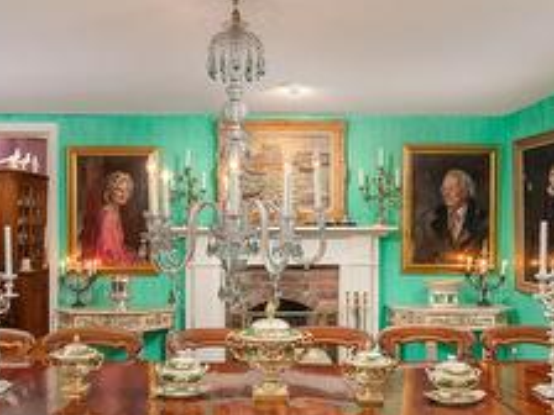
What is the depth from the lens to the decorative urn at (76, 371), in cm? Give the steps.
Edge pixels: (59, 388), (103, 356)
Physical size parallel to the image plane ≈ 19.0 cm
Apparent size = √((103 − 59)² + (388 − 356)²) = 54 px
Focal length ≈ 760 px
Depth = focal length × physical size / apparent size = 760 × 19.0 / 54 = 267.4 cm
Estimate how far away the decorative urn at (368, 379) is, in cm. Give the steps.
Edge pixels: (370, 347), (370, 404)
Physical size parallel to the image plane ≈ 19.3 cm
Apparent size = 404 − 347 = 57 px
Depth = focal length × physical size / apparent size = 760 × 19.3 / 57 = 257.3 cm
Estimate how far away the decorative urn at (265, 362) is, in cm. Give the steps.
Edge pixels: (270, 315), (269, 399)
Physical size parallel to the image plane ≈ 29.1 cm
Apparent size = √((270 − 269)² + (399 − 315)²) = 84 px
Depth = focal length × physical size / apparent size = 760 × 29.1 / 84 = 263.3 cm
